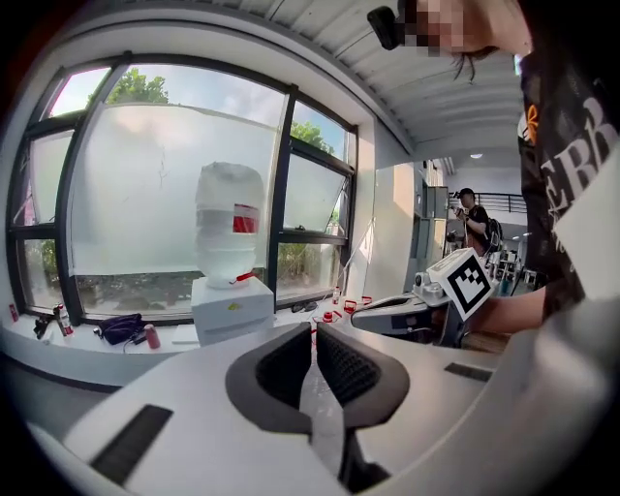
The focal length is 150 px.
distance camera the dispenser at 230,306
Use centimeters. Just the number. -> 45.6
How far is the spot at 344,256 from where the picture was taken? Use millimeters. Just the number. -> 1762
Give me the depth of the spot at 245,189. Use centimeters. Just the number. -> 49.6
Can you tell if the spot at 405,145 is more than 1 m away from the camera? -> Yes.
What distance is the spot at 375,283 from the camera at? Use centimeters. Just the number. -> 143.9
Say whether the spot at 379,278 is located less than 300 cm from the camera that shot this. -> Yes.
